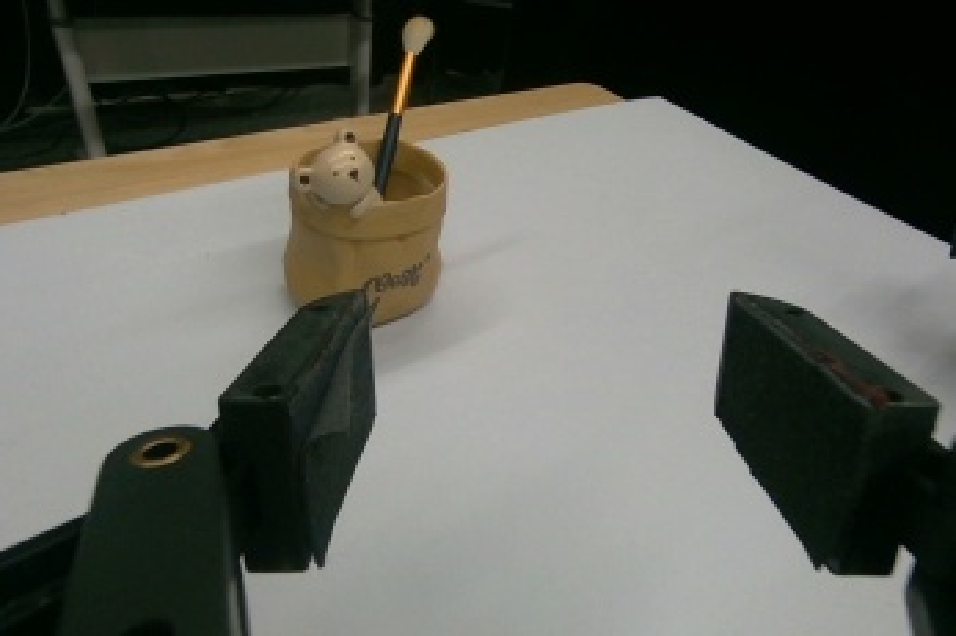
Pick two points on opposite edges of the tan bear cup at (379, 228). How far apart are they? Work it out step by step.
Real span ≈ 7.4 cm
Endpoints: (292, 221), (440, 234)
Apparent span = sqrt((440 - 292)^2 + (234 - 221)^2) = 149 px
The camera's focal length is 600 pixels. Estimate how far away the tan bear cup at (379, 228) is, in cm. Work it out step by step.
Distance = focal length * real span / apparent span = 600 * 7.4 / 149 = 29.8 cm
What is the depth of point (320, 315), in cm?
9.1
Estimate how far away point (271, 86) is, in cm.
204.8
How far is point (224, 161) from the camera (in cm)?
46.8
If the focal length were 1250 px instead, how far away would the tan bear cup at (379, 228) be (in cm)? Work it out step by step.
Distance = focal length * real span / apparent span = 1250 * 7.4 / 149 = 62.1 cm
